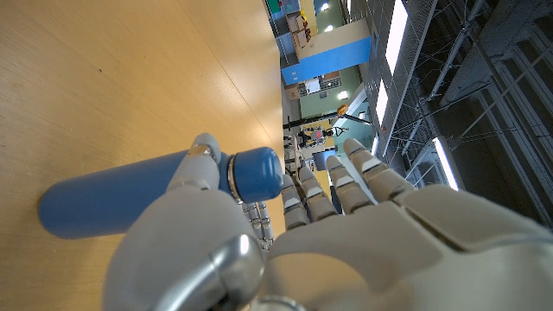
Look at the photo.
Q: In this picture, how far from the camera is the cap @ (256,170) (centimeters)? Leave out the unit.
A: 14.5
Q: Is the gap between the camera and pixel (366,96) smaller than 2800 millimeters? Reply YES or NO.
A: NO.
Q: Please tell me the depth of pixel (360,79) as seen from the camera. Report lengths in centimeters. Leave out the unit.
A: 544.2
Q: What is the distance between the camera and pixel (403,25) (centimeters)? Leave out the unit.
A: 329.4
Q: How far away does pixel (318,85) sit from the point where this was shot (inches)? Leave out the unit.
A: 225.3
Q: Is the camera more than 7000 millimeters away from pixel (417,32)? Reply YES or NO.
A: NO.
